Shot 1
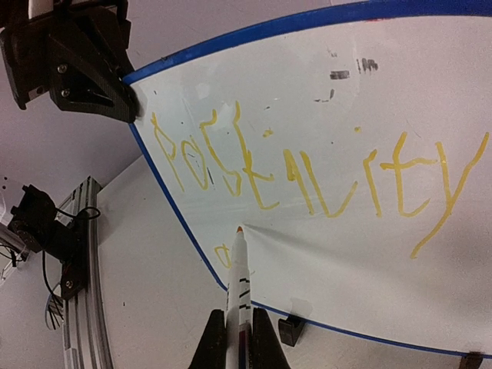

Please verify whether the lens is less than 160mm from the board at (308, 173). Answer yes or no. yes
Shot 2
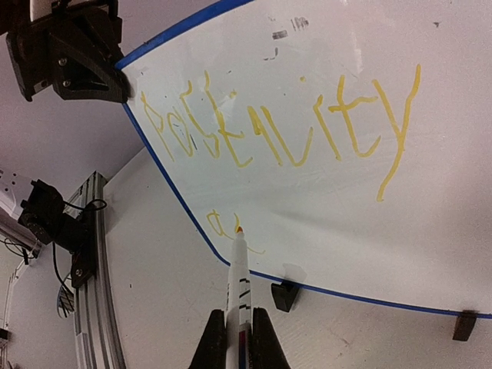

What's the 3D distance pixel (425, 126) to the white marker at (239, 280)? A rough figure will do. Approximately 102mm.
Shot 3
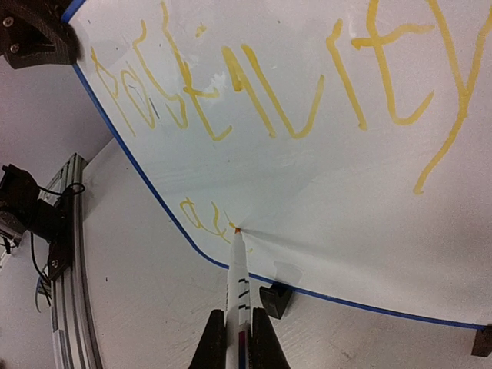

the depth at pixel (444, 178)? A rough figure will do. Close to 64mm.
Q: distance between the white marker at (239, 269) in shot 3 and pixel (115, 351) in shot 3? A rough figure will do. The distance is about 239mm.
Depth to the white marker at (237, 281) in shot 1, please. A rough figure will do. The white marker at (237, 281) in shot 1 sits about 113mm away.
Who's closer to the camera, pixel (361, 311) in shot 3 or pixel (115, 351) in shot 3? The closer one is pixel (361, 311) in shot 3.
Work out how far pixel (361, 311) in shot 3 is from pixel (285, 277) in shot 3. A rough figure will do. Approximately 65mm.
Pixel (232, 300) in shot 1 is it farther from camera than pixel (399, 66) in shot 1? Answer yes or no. yes
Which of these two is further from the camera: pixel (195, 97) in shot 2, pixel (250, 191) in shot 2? The farther one is pixel (250, 191) in shot 2.
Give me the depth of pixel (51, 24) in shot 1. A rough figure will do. Close to 114mm.
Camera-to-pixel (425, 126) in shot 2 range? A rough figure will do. Estimated at 81mm.
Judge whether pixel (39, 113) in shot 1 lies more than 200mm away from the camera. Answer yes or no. yes
